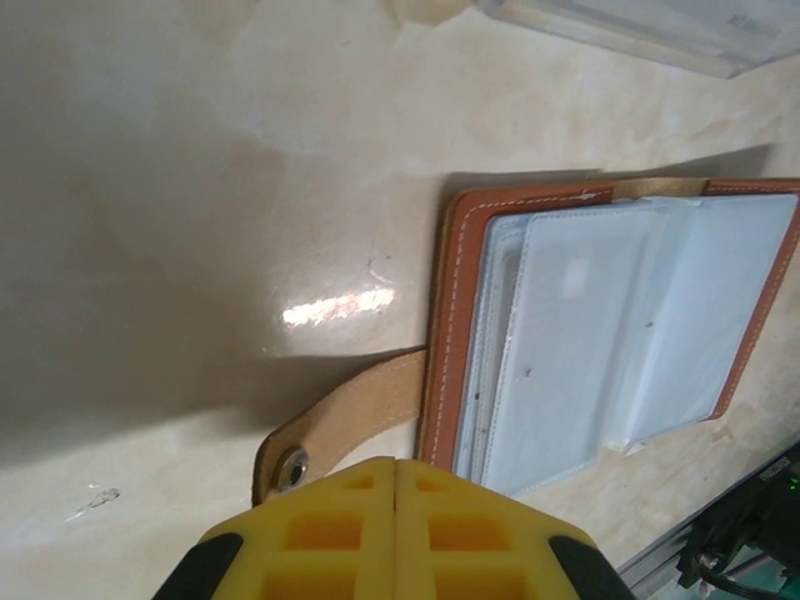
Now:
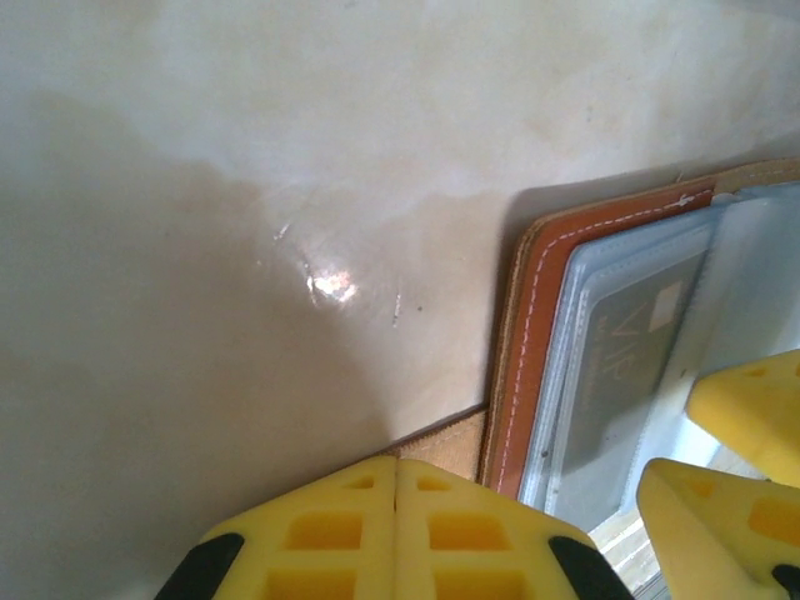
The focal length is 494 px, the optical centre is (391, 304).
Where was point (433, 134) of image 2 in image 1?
[398, 131]
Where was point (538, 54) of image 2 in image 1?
[473, 82]
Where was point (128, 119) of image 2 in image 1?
[208, 104]
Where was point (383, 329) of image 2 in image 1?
[361, 269]
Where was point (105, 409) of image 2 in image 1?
[171, 296]
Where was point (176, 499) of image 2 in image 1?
[208, 377]
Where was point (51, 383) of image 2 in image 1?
[141, 270]
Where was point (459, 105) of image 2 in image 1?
[417, 113]
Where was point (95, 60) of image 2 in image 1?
[195, 69]
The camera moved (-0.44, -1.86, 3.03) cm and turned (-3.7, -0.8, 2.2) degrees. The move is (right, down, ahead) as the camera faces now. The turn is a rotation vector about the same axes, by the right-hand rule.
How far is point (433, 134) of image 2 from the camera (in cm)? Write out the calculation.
Match in image 1: (398, 131)
Lens distortion: small
With the camera's turn undone = (398, 131) rotated by (3.7, 0.8, -2.2) degrees = (398, 94)
Shift in y = 94 - 134 = -40 px
Pixels from centre = 94 - 304 = -210 px
Depth = (focal length · move down - pixels from centre · move ahead) / shift = (494 · (-1.86) - (-210) · 3.03) / (-40) = (-918.84 - (-636.3)) / (-40) = -282.54 / (-40) = 7.1 cm
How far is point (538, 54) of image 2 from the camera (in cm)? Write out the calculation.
Match in image 1: (473, 82)
Lens distortion: small
With the camera's turn undone = (473, 82) rotated by (3.7, 0.8, -2.2) degrees = (473, 39)
Shift in x = 473 - 538 = -65 px
Pixels from centre = 473 - 391 = 82 px
Depth = (focal length · move right - pixels from centre · move ahead) / shift = (494 · (-0.44) - 82 · 3.03) / (-65) = (-217.36 - 248.46) / (-65) = -465.82 / (-65) = 7.2 cm
